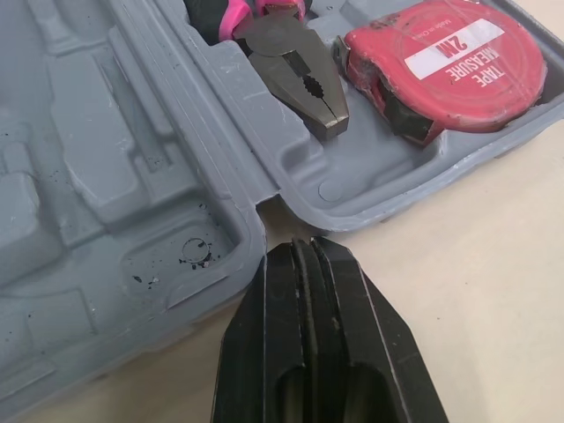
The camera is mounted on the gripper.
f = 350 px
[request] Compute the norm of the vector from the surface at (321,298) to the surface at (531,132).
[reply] 0.086 m
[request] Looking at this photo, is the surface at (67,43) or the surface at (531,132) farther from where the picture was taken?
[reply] the surface at (67,43)
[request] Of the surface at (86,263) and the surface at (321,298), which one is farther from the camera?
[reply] the surface at (86,263)
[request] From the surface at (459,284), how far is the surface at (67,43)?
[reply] 0.170 m
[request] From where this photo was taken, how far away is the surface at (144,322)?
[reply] 0.078 m
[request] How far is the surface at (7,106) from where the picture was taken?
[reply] 0.120 m
